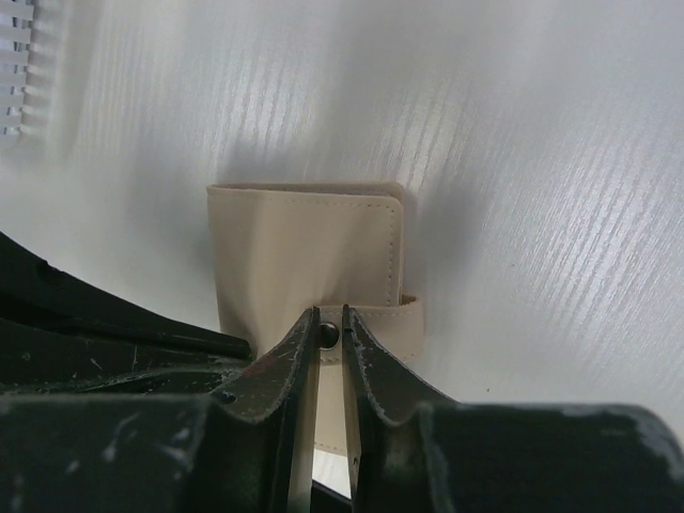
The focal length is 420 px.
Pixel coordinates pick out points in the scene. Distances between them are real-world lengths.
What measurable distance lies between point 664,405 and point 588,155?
86mm

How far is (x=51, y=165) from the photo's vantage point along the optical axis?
0.664ft

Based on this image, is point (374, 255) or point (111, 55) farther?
point (111, 55)

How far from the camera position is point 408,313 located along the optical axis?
0.490 feet

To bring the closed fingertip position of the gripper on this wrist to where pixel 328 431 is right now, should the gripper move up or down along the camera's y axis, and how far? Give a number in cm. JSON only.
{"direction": "down", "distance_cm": 4.9}

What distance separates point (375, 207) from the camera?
0.14 metres

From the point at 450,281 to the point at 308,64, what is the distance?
93 mm

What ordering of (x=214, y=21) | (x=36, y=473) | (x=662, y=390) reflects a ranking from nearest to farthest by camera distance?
(x=36, y=473), (x=662, y=390), (x=214, y=21)

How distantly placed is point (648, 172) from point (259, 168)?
0.13 m

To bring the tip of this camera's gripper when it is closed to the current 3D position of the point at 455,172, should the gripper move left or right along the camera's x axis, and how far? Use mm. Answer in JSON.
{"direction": "right", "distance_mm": 42}

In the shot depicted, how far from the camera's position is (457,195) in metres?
0.14

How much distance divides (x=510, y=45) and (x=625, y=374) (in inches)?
4.45

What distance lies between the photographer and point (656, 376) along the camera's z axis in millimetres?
135

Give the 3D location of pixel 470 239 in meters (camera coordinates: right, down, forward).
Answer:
(0.045, -0.007, 0.145)

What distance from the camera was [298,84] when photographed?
152 mm

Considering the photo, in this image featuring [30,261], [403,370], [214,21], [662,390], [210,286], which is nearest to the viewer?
[403,370]

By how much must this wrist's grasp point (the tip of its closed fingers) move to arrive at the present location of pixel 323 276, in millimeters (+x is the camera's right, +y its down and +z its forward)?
(-3, -14, 4)

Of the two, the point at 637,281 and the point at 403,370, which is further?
the point at 637,281

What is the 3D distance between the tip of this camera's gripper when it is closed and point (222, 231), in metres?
0.06

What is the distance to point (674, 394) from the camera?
5.30 inches

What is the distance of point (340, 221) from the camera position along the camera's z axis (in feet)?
0.48

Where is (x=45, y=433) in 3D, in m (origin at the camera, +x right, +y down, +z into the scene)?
(-0.023, 0.013, 0.031)

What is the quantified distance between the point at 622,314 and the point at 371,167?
9.6 cm

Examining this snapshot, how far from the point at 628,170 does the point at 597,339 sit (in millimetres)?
55

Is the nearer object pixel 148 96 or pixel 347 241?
pixel 347 241

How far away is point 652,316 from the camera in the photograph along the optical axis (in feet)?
0.43

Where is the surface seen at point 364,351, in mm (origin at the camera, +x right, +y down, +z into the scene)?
(6, 22, 102)
